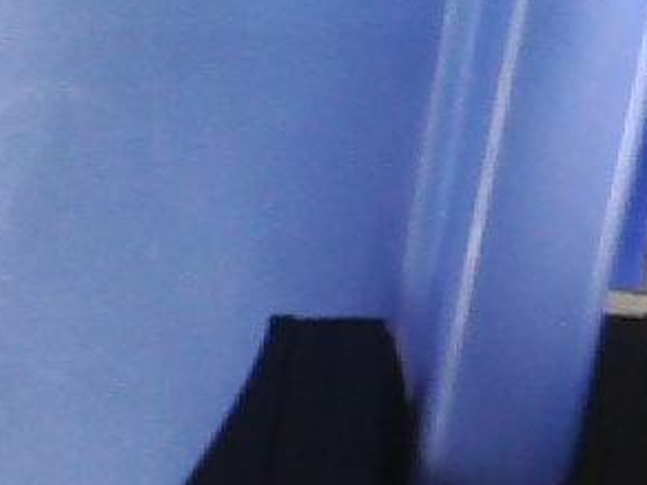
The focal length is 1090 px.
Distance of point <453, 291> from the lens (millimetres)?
91 millimetres.
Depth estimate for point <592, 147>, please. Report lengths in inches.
3.4 inches.
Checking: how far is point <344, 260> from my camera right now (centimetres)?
16.1 centimetres.
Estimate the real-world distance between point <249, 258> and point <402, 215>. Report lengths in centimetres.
2.4 centimetres.
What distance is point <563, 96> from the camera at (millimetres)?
87 millimetres.
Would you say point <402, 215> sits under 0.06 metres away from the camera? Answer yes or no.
No.
